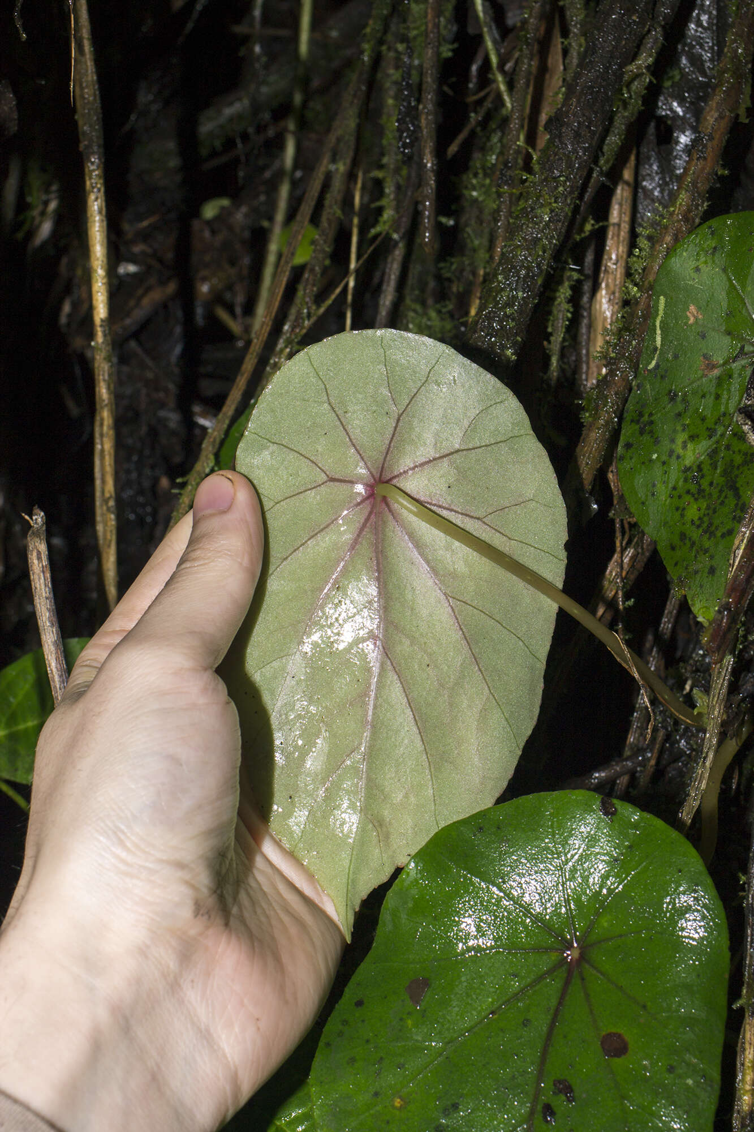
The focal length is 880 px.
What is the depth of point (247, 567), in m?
0.245
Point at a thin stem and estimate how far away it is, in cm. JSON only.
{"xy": [547, 592], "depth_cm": 24.8}
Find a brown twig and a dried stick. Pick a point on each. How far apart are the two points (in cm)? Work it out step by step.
Brown twig: pixel (612, 266), depth: about 32.1 cm
Dried stick: pixel (47, 602), depth: about 30.5 cm
Offset across the image: about 23.5 cm
Depth offset = 32.1 - 30.5 = 1.6 cm
Total distance = sqrt(offset across the image^2 + depth offset^2) = sqrt(23.5^2 + 1.6^2) = 23.6 cm
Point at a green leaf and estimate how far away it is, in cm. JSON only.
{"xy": [387, 602], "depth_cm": 25.4}
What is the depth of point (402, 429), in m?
0.252
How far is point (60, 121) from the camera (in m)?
0.434
